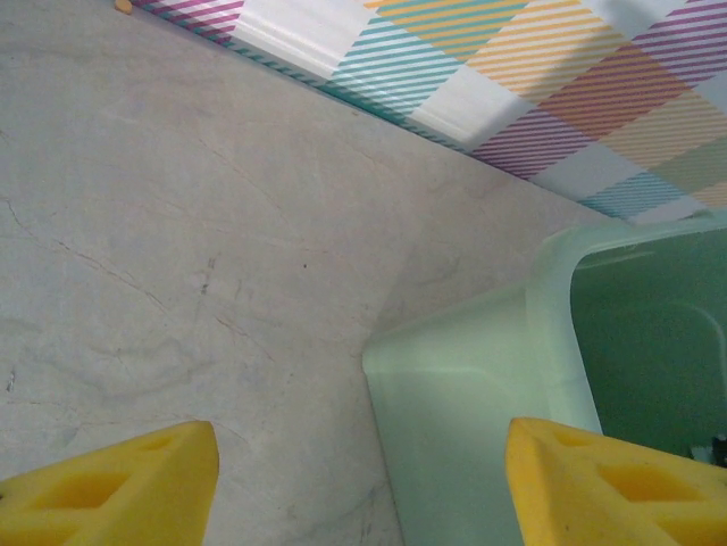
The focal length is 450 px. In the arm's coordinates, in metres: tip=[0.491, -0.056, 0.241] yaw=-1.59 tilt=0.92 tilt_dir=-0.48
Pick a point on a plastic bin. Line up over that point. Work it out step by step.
Plastic bin: at (627, 292)
Spot straight below the gripper: (176, 435)
Gap right in the picture: about 0.328 m
Gap up in the picture: about 0.110 m
Picture right, in the arm's axes = (cos(yaw), sin(yaw)) = (cos(-1.59), sin(-1.59)) = (-0.019, -1.000)
Picture up, in the arm's axes = (-sin(yaw), cos(yaw)) = (1.000, -0.019)
Move = gap right * picture right + gap up * picture up = 0.328 * (-0.019, -1.000) + 0.110 * (1.000, -0.019) = (0.104, -0.330) m
New position = tip + move = (0.491, -0.056) + (0.104, -0.330) = (0.595, -0.386) m
Distance to move = sqrt(0.104^2 + (-0.330)^2) = 0.346 m
Lined up before the move (within 0.02 m)? 0.346 >= 0.02, so no
